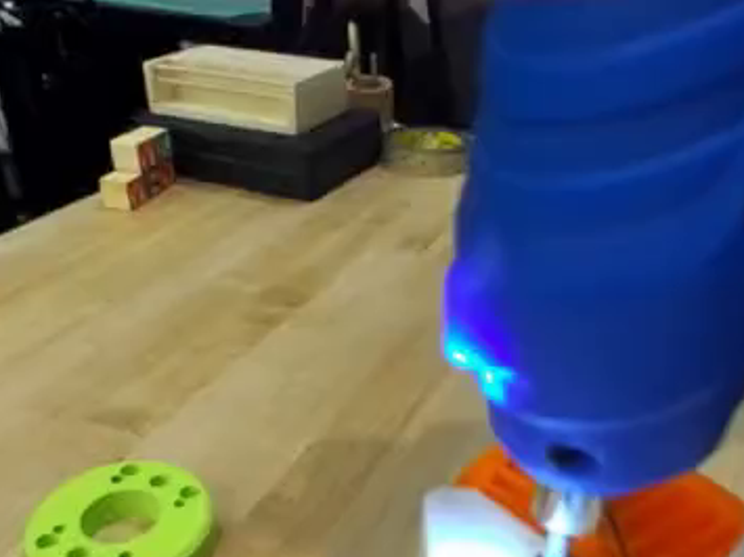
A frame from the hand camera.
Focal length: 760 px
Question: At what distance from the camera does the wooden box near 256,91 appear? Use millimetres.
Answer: Around 770 mm

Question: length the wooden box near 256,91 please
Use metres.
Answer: Around 0.218 m

